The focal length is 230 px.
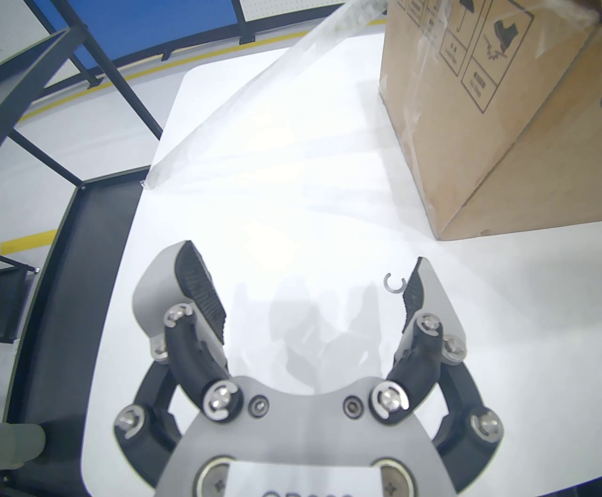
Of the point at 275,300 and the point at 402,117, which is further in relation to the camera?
the point at 402,117

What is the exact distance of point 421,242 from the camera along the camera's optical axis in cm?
20.4

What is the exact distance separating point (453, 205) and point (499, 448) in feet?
0.563

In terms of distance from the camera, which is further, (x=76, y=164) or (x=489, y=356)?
(x=76, y=164)

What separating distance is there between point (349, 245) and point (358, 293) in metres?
0.046

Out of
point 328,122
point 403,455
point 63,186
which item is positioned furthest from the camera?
point 63,186

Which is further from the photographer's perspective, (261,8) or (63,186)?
(261,8)

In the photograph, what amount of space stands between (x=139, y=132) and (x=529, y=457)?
78.38 inches

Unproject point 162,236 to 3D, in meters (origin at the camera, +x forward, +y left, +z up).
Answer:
(0.241, 0.158, 0.013)

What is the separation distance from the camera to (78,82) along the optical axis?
180.7cm

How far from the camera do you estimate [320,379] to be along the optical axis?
169mm

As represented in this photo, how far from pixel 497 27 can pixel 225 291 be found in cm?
25.2

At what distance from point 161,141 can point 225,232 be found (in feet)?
0.665

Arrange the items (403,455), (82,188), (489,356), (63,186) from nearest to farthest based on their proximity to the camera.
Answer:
(403,455) → (489,356) → (82,188) → (63,186)

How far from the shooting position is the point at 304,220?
230 mm

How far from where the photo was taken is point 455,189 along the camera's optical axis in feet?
0.528

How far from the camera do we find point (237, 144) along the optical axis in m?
0.293

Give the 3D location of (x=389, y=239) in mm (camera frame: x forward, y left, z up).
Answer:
(209, -77, 9)

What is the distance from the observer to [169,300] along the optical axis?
0.263 ft

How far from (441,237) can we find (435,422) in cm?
14.1

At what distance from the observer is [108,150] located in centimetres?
136.0

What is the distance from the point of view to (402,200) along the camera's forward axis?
0.225 m

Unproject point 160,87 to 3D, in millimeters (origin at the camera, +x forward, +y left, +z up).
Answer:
(1622, 1117, 1221)
